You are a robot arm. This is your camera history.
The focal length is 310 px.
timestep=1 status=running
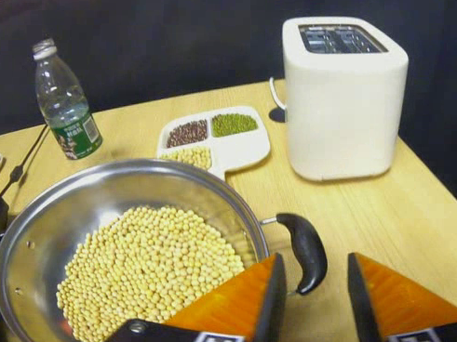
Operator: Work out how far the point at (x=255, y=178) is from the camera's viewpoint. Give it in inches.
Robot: 13.4 in
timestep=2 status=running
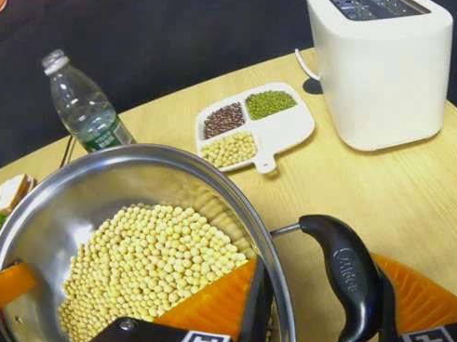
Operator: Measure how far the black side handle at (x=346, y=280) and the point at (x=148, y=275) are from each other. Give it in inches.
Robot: 6.0 in
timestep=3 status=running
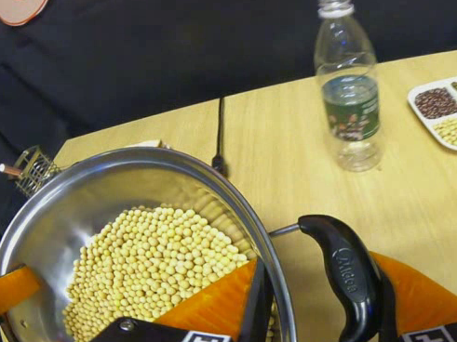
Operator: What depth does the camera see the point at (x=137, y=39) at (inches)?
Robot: 20.5 in
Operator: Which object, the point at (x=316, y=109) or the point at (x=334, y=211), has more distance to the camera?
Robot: the point at (x=316, y=109)
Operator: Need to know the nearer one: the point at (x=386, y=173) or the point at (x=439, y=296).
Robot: the point at (x=439, y=296)
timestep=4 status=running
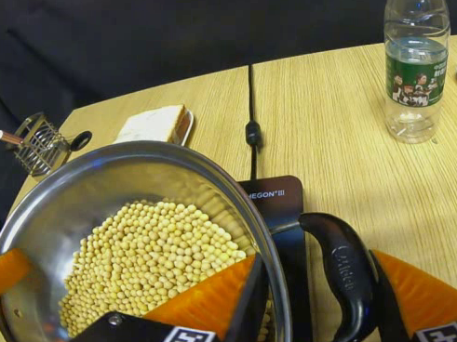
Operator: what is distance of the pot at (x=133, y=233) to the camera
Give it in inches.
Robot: 9.1 in
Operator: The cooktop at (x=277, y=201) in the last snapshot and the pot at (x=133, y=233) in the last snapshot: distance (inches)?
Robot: 4.8 in
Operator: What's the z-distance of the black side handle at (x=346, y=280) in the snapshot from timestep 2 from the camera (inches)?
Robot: 4.1 in
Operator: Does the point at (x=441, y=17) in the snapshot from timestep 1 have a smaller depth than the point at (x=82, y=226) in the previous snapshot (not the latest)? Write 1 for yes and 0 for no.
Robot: 0
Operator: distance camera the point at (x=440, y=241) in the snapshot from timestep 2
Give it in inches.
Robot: 7.5 in
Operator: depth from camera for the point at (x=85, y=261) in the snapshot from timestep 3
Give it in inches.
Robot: 9.4 in
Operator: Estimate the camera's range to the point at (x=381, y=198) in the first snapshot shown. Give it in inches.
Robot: 10.6 in
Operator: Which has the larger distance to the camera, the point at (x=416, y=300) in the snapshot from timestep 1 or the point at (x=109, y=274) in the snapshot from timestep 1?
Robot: the point at (x=109, y=274) in the snapshot from timestep 1
